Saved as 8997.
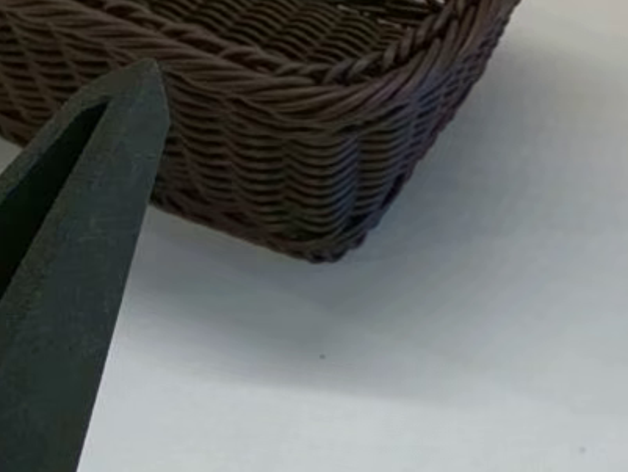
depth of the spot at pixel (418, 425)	30.6cm.
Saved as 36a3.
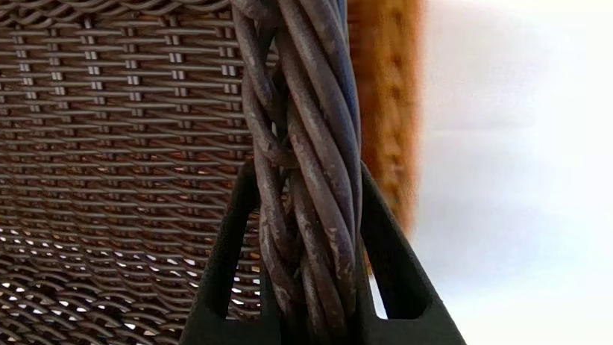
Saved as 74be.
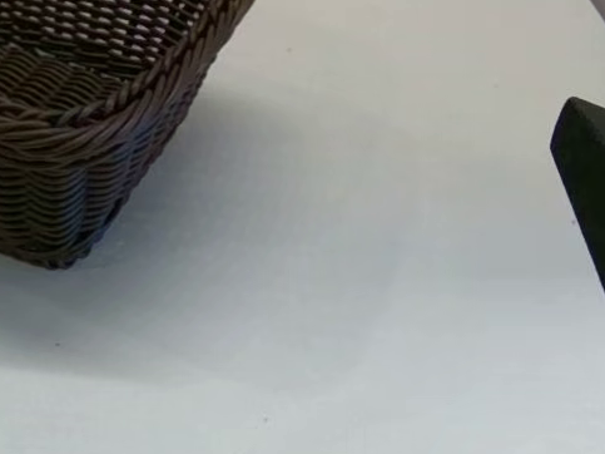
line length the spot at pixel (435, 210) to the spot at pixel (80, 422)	20.4cm.
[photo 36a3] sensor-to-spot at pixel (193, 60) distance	19.3cm.
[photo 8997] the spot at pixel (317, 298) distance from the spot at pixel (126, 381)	6.5cm.
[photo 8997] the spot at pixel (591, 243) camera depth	35.5cm.
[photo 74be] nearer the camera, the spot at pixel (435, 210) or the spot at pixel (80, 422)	The spot at pixel (80, 422).
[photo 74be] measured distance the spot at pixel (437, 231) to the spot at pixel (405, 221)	1.6cm.
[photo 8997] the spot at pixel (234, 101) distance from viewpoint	29.5cm.
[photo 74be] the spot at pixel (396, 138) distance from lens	45.0cm.
